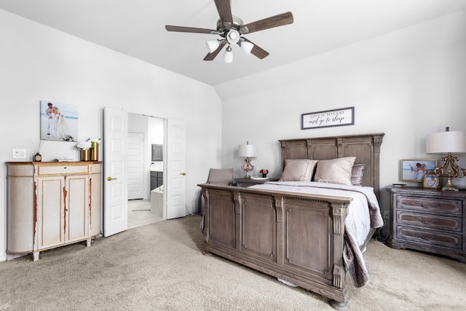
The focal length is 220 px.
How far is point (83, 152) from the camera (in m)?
3.25
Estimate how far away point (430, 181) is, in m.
3.04
